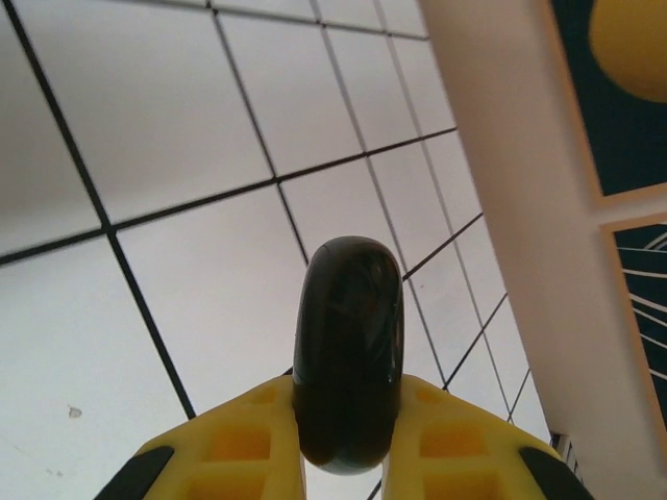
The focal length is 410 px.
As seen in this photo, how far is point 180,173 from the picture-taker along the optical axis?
0.195 metres

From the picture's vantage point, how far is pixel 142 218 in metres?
0.177

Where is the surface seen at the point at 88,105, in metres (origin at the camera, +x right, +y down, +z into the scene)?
(-0.100, -0.060, 0.168)

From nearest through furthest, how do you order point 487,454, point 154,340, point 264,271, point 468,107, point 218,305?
point 487,454 < point 154,340 < point 218,305 < point 264,271 < point 468,107

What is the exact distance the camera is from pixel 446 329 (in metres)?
0.361

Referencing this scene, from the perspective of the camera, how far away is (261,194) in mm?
230

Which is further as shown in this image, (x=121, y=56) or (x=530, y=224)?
(x=530, y=224)

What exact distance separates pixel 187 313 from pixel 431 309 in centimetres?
22.3

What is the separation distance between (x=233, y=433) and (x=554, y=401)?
24.26 inches

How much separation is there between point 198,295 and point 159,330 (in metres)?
0.024

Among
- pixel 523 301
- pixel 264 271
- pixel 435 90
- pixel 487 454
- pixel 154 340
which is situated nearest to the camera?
pixel 487 454

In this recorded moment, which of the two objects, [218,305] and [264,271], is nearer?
[218,305]

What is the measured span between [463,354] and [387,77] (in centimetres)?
25.8

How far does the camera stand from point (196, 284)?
191 millimetres

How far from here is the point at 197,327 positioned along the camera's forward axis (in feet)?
0.615

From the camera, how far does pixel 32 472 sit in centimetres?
13.5

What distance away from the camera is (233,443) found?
0.069 m

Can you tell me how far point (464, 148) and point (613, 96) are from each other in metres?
0.160

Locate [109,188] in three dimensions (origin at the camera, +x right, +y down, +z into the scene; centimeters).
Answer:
(-9.2, -2.7, 16.9)

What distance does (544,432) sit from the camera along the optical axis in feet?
1.633

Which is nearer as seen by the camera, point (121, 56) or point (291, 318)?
point (121, 56)

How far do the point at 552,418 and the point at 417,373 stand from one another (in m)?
0.382

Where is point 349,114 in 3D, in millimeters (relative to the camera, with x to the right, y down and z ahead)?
(14, -104, 308)
